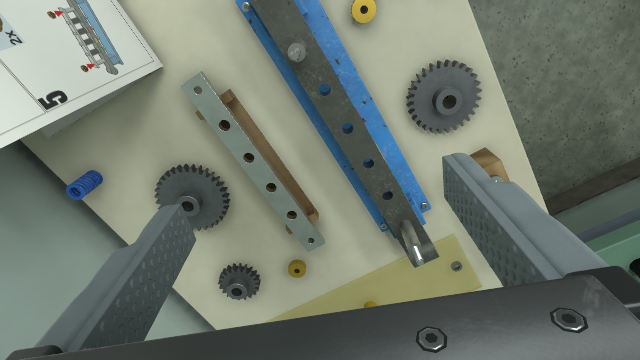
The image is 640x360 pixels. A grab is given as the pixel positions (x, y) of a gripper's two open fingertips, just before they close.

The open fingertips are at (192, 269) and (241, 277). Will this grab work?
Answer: No

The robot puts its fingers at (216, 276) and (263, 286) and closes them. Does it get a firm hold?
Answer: Yes

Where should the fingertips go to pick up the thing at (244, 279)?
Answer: [[213, 273], [266, 285]]

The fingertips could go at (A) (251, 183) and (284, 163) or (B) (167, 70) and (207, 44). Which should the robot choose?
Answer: A

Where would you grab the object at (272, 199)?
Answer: [[234, 162], [293, 173]]

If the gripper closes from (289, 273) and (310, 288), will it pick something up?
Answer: No

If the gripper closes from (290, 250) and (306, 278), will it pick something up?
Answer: Yes

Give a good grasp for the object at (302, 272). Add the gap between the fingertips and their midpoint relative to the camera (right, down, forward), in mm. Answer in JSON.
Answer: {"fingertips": [[281, 264], [312, 266]], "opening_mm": 49, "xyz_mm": [-36, 134, 556]}

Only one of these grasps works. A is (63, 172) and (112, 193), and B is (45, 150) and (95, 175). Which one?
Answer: A

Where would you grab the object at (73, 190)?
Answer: [[75, 168], [102, 193]]

